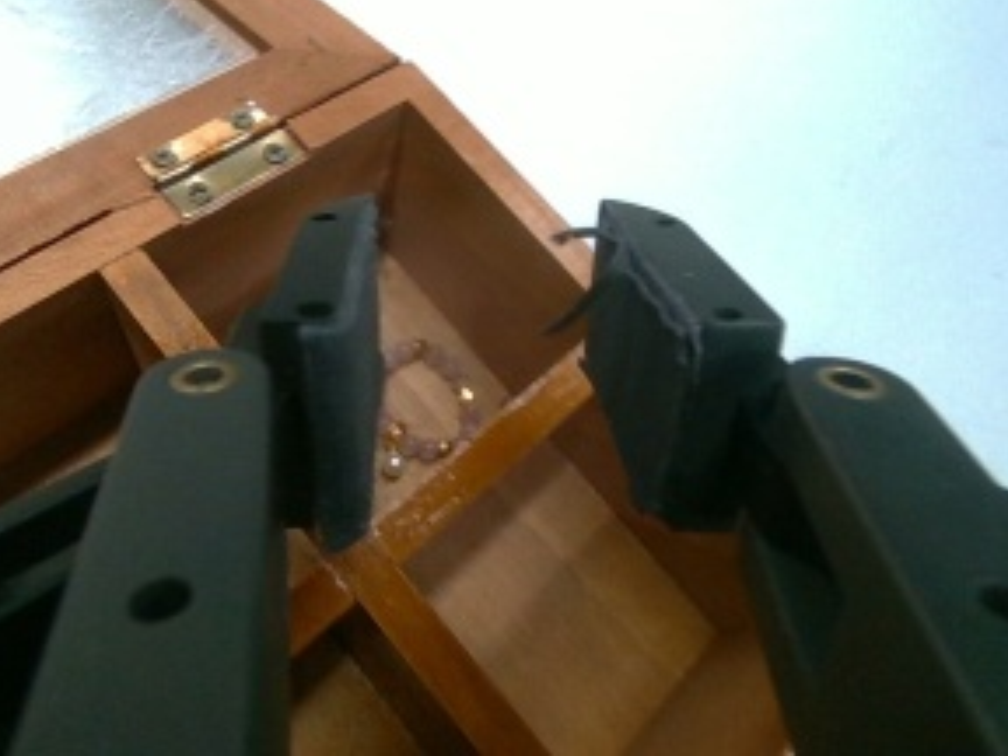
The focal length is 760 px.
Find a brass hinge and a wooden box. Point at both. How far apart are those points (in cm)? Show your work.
Brass hinge: pixel (215, 159), depth ~ 13.0 cm
Wooden box: pixel (523, 624), depth ~ 15.5 cm
Offset across the image ~ 10.5 cm
Depth offset = 15.5 - 13.0 = 2.5 cm
Total distance = sqrt(offset across the image**2 + depth offset**2) = sqrt(10.5**2 + 2.5**2) = 10.8 cm
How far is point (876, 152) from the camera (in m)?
0.241
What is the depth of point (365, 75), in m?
0.145
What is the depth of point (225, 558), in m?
0.057
